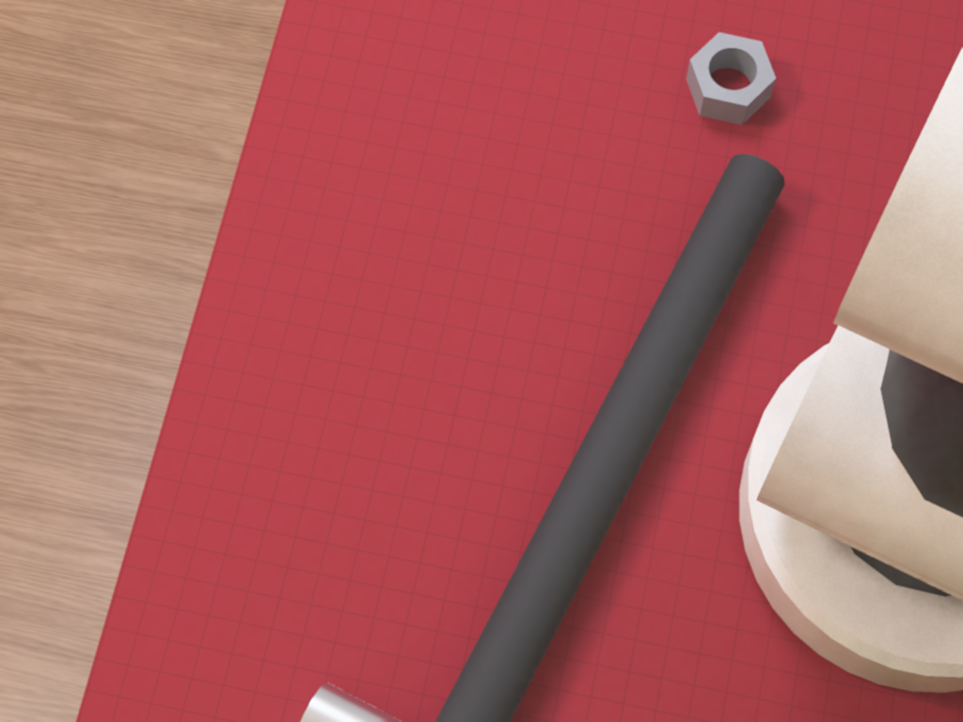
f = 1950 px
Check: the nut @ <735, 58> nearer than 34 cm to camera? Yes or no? no
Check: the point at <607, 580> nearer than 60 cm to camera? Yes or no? no
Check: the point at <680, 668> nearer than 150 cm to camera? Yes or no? yes
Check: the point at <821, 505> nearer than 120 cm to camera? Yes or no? yes
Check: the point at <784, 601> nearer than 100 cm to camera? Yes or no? yes
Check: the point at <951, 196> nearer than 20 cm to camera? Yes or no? no
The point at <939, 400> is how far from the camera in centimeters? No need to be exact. 57
